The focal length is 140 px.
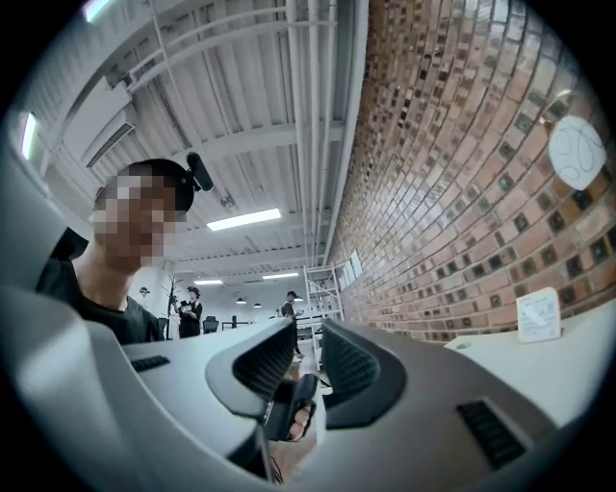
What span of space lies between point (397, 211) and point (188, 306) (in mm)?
3196

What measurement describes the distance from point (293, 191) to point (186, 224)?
7.890 ft

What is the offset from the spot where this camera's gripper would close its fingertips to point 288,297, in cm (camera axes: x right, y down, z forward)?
(-43.1, 112.1, 307.1)

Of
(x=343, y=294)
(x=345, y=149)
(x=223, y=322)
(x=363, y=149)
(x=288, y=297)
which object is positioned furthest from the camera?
(x=223, y=322)

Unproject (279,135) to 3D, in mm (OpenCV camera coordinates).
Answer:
(-309, -1228, 1367)

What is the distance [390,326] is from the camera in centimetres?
96.8

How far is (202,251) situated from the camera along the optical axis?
11.562 feet

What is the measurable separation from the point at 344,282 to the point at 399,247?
1582 millimetres

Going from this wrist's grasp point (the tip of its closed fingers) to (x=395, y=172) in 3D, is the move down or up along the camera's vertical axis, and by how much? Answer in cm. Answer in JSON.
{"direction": "up", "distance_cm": 49.0}

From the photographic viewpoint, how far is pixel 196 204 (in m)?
2.173

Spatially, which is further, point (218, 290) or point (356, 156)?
point (218, 290)

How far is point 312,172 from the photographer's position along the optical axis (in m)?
1.625

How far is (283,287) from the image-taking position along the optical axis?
418.5 centimetres

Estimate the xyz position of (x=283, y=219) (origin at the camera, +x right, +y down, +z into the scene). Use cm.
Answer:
(-47.5, -51.7, 281.4)

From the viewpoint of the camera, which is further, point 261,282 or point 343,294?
point 261,282

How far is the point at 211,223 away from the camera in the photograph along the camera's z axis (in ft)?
6.206

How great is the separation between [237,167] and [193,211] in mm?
1362

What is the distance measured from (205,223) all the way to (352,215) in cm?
285.9

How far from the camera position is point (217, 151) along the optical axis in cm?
139.5

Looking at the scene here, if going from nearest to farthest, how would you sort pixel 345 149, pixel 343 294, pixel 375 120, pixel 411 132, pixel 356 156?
pixel 411 132, pixel 375 120, pixel 356 156, pixel 345 149, pixel 343 294

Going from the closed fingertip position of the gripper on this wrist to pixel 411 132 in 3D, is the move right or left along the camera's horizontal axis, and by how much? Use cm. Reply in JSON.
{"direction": "right", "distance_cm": 52.1}

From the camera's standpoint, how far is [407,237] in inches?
29.00

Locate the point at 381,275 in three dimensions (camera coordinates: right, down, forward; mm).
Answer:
(596, 239, 1086)

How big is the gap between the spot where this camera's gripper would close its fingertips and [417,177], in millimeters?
821

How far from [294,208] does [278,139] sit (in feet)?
4.558

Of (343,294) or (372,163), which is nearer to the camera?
(372,163)

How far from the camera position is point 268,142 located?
4.677 ft
